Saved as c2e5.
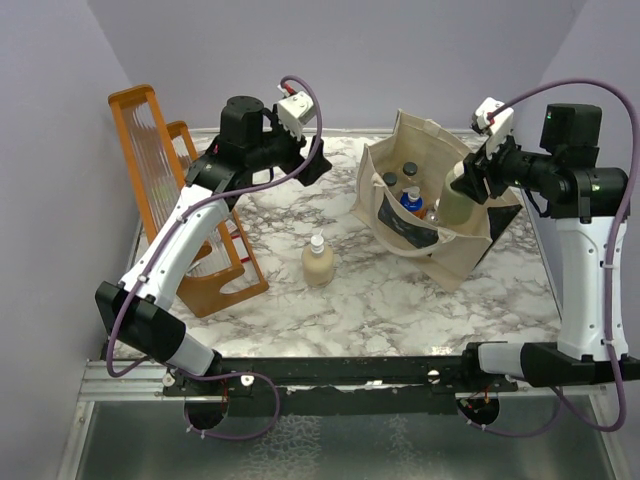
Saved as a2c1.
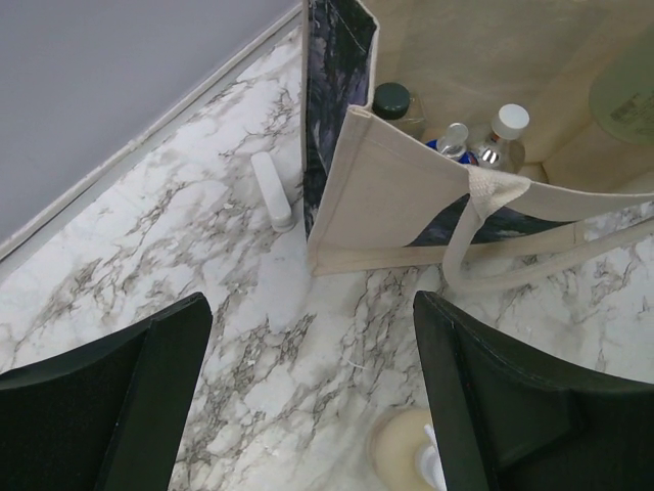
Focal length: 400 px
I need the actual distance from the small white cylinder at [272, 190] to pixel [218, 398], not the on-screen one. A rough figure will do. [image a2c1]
~25 centimeters.
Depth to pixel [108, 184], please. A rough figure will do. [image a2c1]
~54 centimeters.
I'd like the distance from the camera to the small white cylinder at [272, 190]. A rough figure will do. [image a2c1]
~50 centimeters.
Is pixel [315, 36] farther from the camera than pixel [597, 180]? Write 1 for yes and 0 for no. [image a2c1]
0
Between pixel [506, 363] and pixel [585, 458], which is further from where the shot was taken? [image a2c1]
Pixel [506, 363].
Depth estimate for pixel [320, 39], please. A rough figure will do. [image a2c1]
~32 centimeters.
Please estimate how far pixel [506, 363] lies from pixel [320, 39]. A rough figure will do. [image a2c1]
~31 centimeters.
